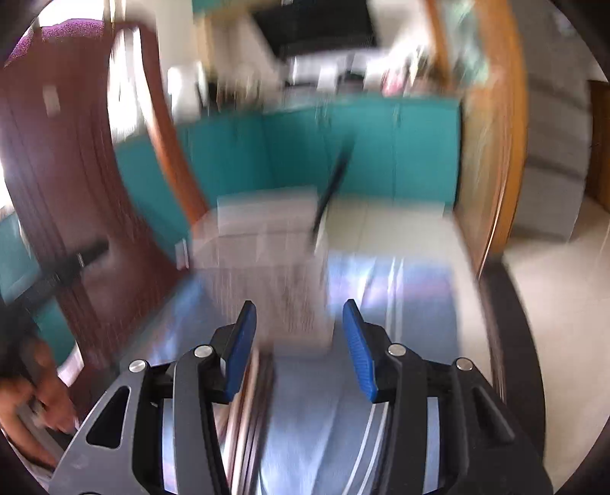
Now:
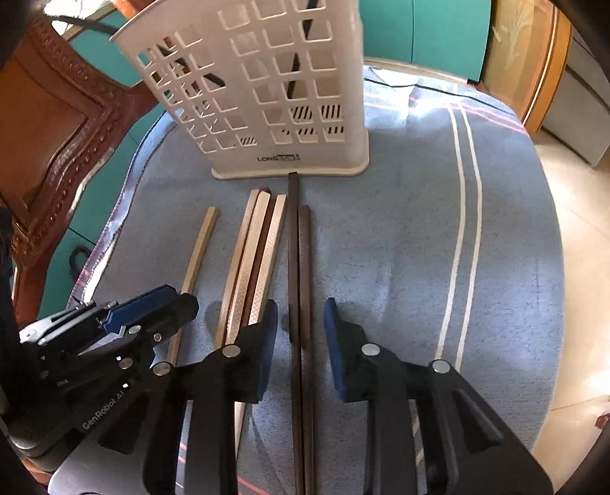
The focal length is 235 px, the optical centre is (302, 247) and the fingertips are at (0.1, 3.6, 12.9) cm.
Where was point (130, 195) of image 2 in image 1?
[171, 327]
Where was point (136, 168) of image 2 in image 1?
[177, 310]
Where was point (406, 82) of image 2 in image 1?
[366, 263]
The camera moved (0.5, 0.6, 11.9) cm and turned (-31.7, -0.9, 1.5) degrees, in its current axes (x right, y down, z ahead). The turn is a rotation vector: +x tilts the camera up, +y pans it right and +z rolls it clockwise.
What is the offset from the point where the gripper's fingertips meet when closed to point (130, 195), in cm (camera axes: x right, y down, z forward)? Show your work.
In image 1: (171, 327)
Lens distortion: too large to triangulate
Depth ~ 20.9 cm
Right of the camera ~ -19.5 cm
Down from the camera ~ -6.0 cm
Offset = (right, down, depth) - fingertips = (-19.5, -6.0, 20.9) - (0.1, 3.6, 12.9) = (-19.6, -9.6, 8.0) cm
Between the fingers? no
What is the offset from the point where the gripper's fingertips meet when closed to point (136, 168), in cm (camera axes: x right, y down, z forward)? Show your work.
In image 1: (177, 310)
Lens distortion: too large to triangulate
Depth ~ 21.6 cm
Right of the camera ~ -19.7 cm
Down from the camera ~ -9.4 cm
Offset = (right, down, depth) - fingertips = (-19.7, -9.4, 21.6) - (0.1, 3.6, 12.9) = (-19.8, -13.0, 8.7) cm
Between the fingers? no
